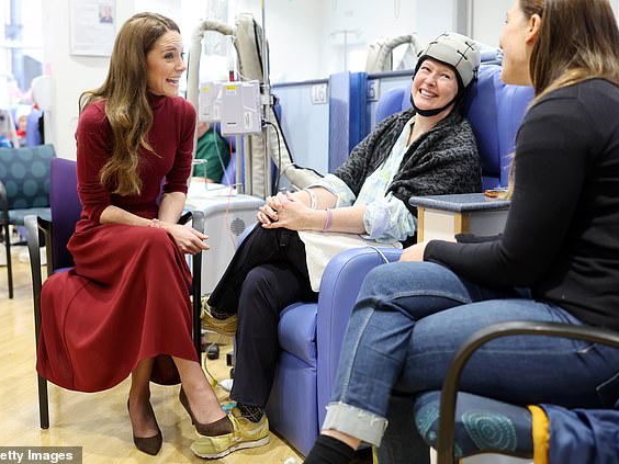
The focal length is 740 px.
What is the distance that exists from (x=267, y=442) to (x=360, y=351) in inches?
40.4

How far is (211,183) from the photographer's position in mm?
3880

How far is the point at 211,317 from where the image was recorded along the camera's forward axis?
8.03 ft

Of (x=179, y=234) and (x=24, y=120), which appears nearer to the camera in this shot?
(x=179, y=234)

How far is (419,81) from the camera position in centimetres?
233

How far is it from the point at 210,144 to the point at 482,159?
7.14 feet

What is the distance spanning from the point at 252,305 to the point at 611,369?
1.18 m

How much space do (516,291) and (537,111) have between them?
1.27 ft

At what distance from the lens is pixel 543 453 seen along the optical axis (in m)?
1.24

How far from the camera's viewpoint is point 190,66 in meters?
3.68

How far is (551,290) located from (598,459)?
313 millimetres

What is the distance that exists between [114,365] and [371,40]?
6059 mm

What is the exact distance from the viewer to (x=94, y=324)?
2.28m

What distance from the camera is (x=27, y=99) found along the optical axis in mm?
9942

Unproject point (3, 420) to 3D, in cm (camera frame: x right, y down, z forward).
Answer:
(-103, 64, 251)

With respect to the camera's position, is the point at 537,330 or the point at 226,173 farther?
the point at 226,173

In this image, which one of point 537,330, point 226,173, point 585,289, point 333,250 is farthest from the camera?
point 226,173

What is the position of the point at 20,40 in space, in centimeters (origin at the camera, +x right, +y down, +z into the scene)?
(-381, -253, 980)

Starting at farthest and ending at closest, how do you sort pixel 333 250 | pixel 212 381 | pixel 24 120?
pixel 24 120, pixel 212 381, pixel 333 250

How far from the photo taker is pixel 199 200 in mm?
3472

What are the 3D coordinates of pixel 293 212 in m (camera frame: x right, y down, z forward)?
(-0.05, -0.06, 2.24)

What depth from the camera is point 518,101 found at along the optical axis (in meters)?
2.14

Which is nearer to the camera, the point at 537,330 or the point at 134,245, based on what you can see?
the point at 537,330
